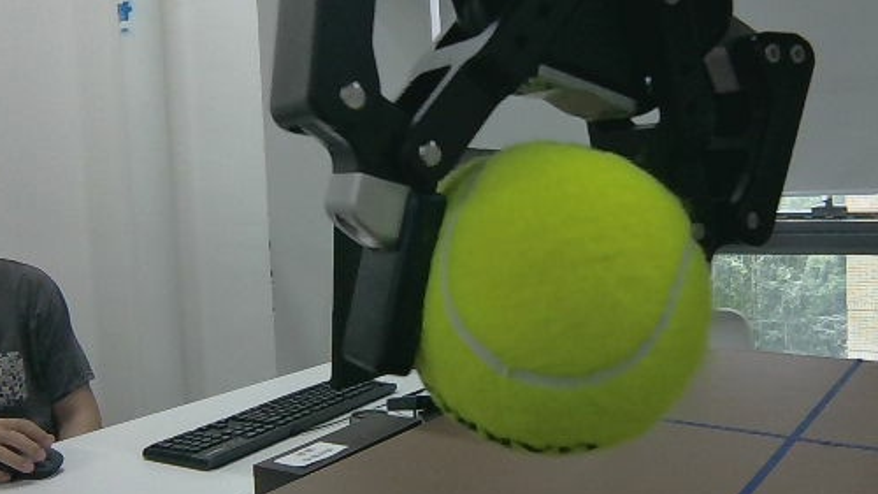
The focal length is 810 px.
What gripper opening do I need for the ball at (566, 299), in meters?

about 0.078 meters

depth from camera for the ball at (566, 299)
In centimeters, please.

about 21.1 centimeters

